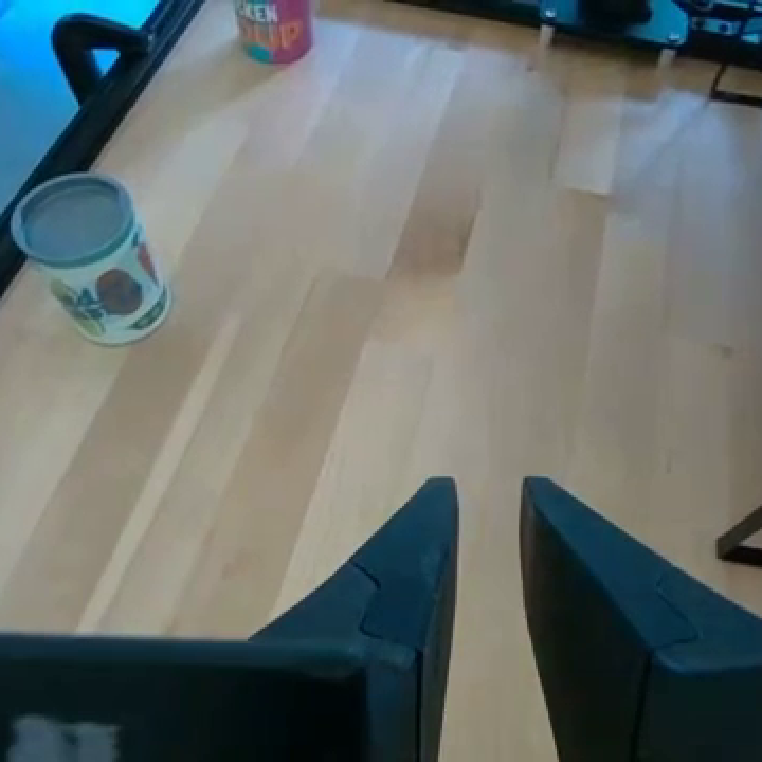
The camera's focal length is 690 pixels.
> The silver-topped can located at (96, 259) — how far ahead of the fingertips along the approach axis?
27.8 centimeters
> Sideways move to line up with the silver-topped can located at (96, 259), please.
19.0 centimeters left
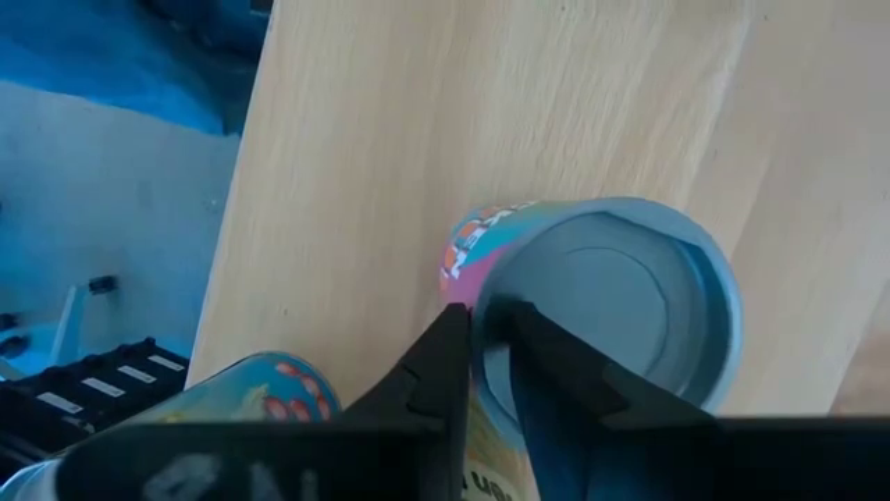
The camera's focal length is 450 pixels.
> The red-labelled can located at (611, 313) — how far ahead of the fingertips along the approach axis?
0.7 centimeters
> Sideways move to line up with the red-labelled can located at (611, 313), please.
3.3 centimeters right
